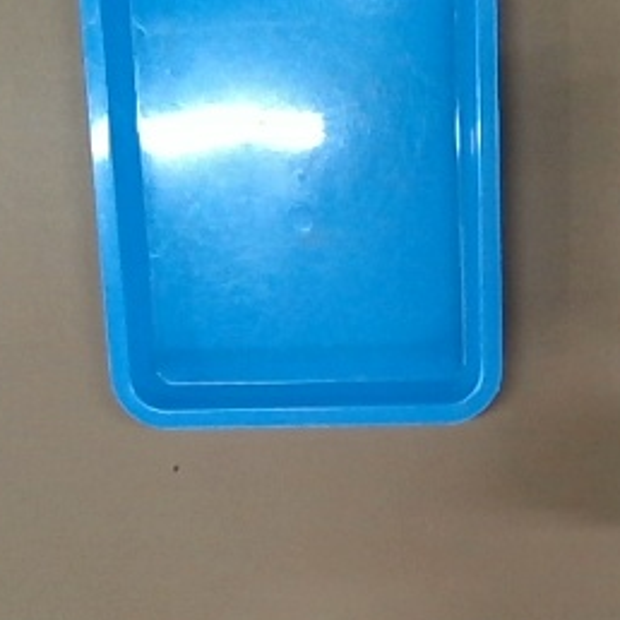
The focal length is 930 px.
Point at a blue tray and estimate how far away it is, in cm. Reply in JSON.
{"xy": [294, 61], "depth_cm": 61.5}
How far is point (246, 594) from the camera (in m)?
0.683
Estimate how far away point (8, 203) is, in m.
0.641
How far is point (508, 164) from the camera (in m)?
0.622
